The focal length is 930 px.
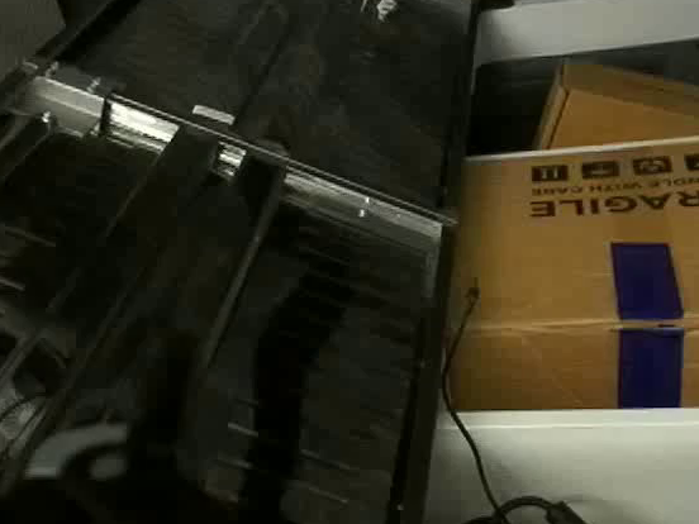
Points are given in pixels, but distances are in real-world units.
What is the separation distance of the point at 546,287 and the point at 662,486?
29.7 cm

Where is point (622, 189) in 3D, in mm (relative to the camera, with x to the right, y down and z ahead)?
(317, -83, 1114)

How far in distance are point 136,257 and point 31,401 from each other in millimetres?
179

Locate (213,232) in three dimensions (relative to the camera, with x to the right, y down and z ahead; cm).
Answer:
(-11.8, -2.5, 80.4)

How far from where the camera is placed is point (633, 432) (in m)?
0.66

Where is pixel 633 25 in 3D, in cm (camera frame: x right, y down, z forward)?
(50.0, -41.4, 171.4)

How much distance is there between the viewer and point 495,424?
69.7 cm

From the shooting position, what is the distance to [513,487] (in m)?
0.70

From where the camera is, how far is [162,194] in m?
0.82

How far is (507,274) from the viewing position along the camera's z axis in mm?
956

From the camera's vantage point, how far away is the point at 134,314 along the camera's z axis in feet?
2.24

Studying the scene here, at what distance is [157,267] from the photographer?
0.74 m

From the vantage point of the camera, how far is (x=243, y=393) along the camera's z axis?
0.66 meters

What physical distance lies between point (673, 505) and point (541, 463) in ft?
0.32

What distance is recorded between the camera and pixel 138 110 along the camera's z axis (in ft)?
2.96

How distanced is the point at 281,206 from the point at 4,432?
0.40 metres

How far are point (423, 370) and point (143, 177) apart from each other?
31.3 cm
